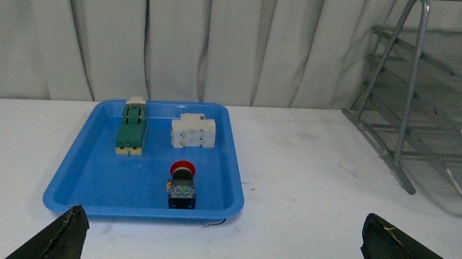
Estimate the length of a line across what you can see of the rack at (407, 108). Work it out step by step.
Real span: about 29.0 cm
Edge pixels: (402, 12), (402, 186)
Span in the image = 186 - 12 = 174 px
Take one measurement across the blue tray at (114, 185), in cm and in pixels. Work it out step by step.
Real span: about 25.9 cm
Edge pixels: (66, 156), (236, 164)
Span in the image = sqrt((236 - 66)^2 + (164 - 156)^2) = 170 px
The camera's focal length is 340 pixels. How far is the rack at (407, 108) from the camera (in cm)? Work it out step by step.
Depth = focal length * real span / span in the image = 340 * 29.0 / 174 = 56.7 cm
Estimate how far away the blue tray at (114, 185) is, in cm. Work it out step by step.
Depth = focal length * real span / span in the image = 340 * 25.9 / 170 = 51.8 cm
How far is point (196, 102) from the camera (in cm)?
69.8
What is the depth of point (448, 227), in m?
0.460
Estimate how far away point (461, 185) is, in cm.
44.3
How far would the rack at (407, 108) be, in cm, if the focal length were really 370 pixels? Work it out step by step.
Depth = focal length * real span / span in the image = 370 * 29.0 / 174 = 61.7 cm
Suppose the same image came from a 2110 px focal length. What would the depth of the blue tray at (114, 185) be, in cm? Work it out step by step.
Depth = focal length * real span / span in the image = 2110 * 25.9 / 170 = 321.5 cm
